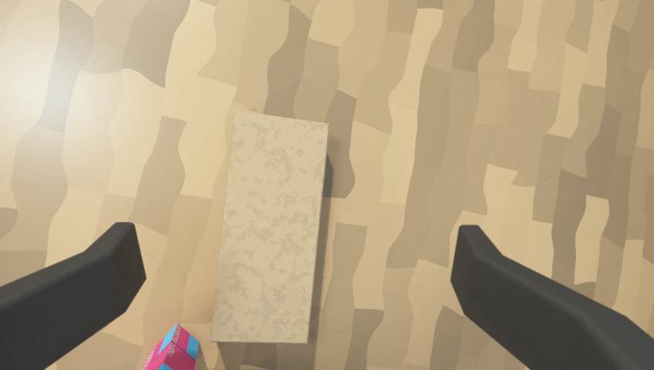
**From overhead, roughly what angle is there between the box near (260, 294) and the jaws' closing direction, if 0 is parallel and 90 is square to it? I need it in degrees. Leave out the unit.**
85

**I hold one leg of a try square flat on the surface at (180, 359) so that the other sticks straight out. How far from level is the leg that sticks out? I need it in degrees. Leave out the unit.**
0

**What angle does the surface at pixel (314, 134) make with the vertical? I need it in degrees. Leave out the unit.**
90

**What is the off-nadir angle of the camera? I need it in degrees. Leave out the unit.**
14

